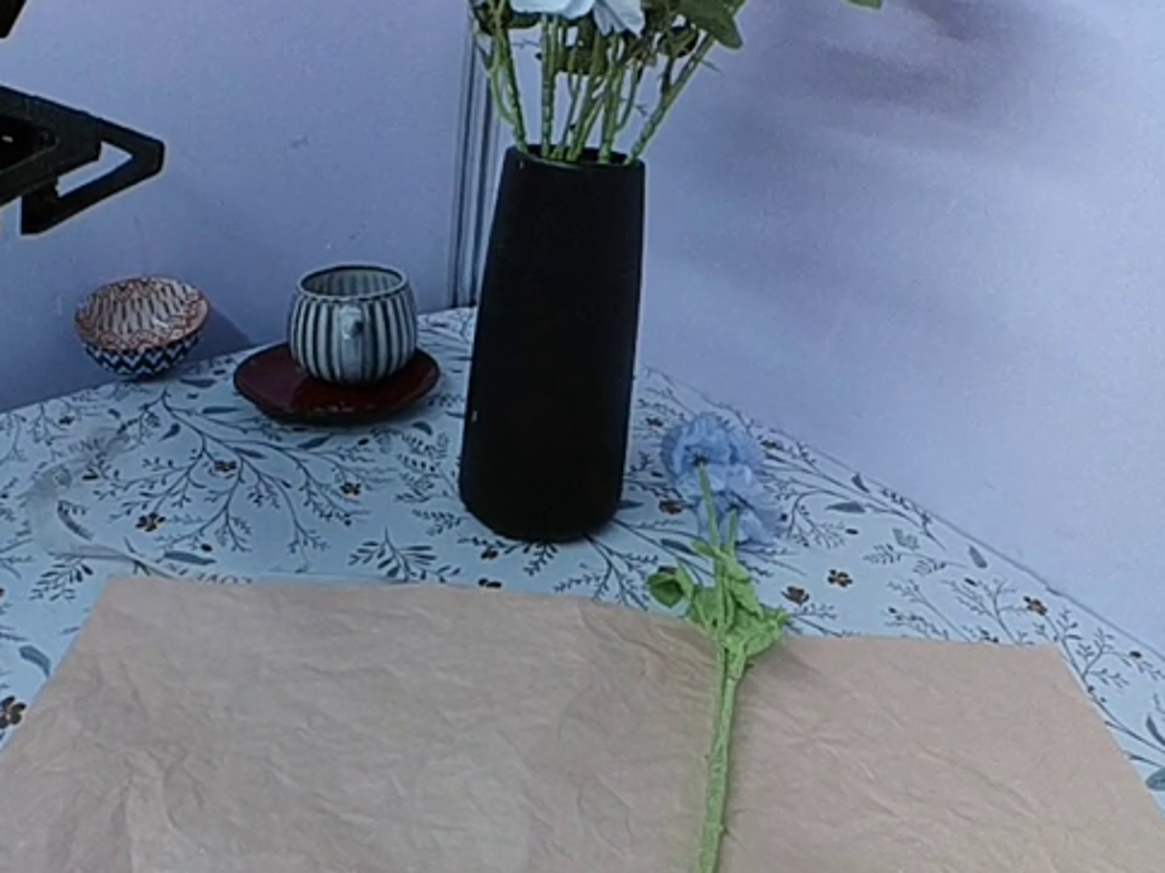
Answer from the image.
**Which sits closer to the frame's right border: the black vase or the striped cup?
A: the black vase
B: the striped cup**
A

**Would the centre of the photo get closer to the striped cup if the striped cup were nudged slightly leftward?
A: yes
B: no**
B

